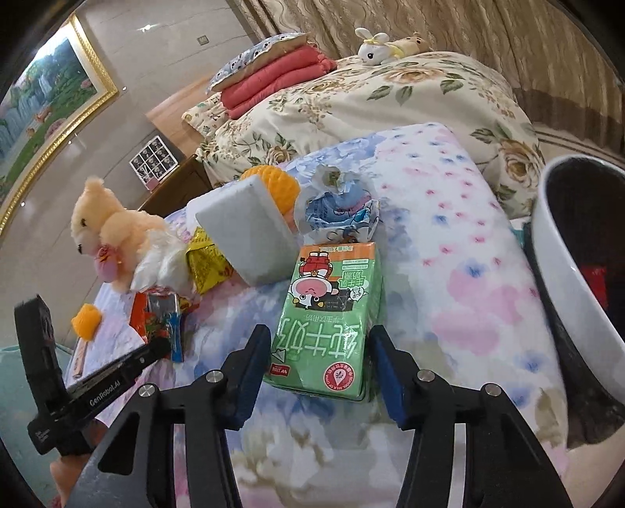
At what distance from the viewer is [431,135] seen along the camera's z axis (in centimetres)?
24.1

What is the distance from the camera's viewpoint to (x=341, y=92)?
59.4cm

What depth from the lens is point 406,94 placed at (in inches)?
18.25

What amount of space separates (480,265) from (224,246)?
0.171 meters

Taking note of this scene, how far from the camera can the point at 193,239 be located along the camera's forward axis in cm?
20.6

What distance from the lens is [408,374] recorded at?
0.247 feet

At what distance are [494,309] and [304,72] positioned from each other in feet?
3.882

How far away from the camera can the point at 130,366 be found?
0.137 metres

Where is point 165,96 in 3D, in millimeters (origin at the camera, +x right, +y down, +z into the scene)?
(-1029, -1157, 1058)

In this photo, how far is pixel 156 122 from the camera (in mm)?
1005

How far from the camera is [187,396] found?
64mm

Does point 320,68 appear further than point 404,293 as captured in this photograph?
Yes

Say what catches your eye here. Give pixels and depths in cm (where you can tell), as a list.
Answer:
- green milk carton [332,313]: 11.6 cm
- white bin [563,274]

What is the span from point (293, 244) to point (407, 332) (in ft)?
0.323

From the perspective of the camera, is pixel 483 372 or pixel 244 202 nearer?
pixel 483 372

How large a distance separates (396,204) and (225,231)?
0.137 m

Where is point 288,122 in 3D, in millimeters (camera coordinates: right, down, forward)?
(-104, -516, 737)

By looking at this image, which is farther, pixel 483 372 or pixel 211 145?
pixel 211 145
